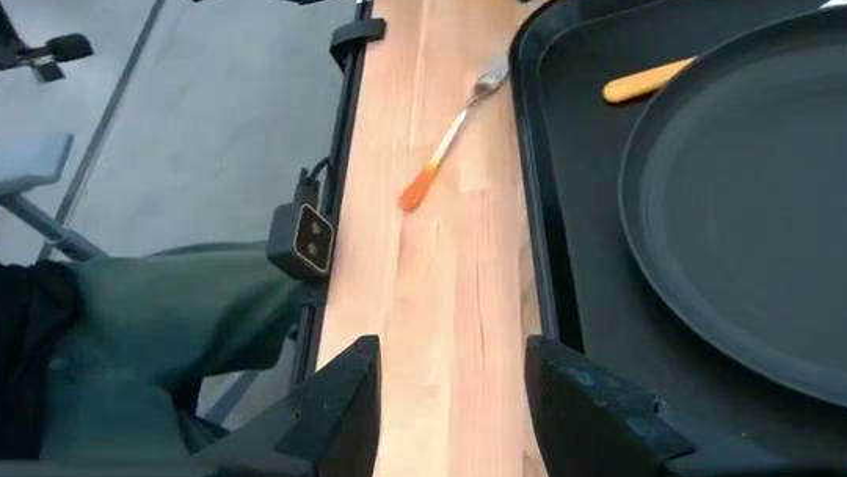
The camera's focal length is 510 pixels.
Moving the smooth yellow-orange handle the greatest distance sideways to touch a side border, which border, right or left, would it touch? -> left
Seen from the camera, would moving rightward make the gripper's sideways miss of the smooth yellow-orange handle worse? -> no
If someone blew on the tray at pixel column 620, row 27 from the side facing the middle of the photo, which way would it drift in the image, right or left? -> right
